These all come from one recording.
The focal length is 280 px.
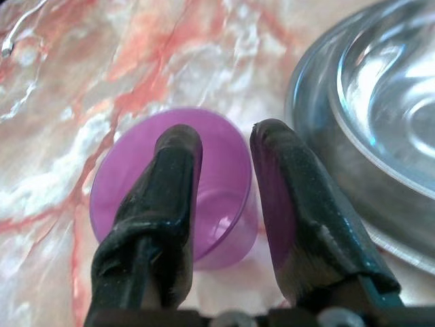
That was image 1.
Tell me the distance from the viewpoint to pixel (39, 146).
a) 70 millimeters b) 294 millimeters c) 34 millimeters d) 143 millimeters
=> b)
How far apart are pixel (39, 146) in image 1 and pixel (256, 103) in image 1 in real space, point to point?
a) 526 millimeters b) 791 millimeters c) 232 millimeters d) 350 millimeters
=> c)
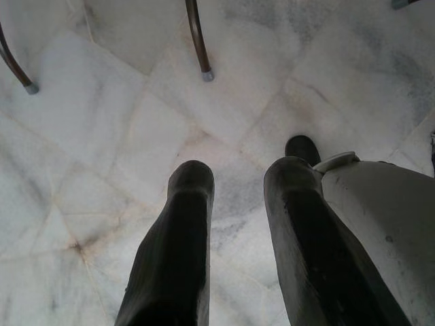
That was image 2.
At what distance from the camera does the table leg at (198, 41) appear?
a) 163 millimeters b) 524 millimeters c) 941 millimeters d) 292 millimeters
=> b)
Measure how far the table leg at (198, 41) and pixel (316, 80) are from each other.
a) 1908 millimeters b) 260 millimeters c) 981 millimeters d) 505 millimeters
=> b)
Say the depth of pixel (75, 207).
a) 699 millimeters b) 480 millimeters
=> a)
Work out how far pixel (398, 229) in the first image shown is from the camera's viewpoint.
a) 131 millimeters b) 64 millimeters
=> a)
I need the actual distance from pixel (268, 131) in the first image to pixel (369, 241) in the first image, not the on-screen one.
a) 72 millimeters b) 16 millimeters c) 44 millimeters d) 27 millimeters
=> c)
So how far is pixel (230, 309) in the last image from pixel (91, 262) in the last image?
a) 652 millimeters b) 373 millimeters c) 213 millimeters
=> b)
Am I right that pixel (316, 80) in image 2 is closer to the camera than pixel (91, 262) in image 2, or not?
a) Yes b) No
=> a)
